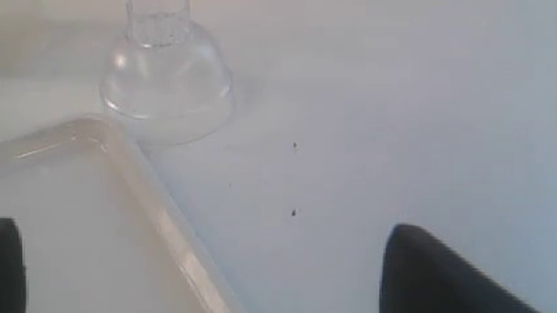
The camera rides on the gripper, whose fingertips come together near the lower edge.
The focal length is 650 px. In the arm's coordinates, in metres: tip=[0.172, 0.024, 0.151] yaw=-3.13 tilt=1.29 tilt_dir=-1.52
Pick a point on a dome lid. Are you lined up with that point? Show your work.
Dome lid: pixel (167, 69)
Going straight down, the gripper lands: below the image
Gap right in the image ~ -0.027 m
Gap up in the image ~ 0.254 m
Image right, in the arm's axes = (cos(yaw), sin(yaw)) = (cos(-3.13), sin(-3.13)) = (-1.000, -0.012)
Image up, in the arm's axes = (-sin(yaw), cos(yaw)) = (0.012, -1.000)
Move = gap right * image right + gap up * image up = -0.027 * (-1.000, -0.012) + 0.254 * (0.012, -1.000) = (0.030, -0.254) m
New position = tip + move = (0.172, 0.024) + (0.030, -0.254) = (0.202, -0.230) m
Length of the move = sqrt(0.030**2 + (-0.254)**2) = 0.256 m
Lined up (within 0.02 m)? 0.256 >= 0.02, so no
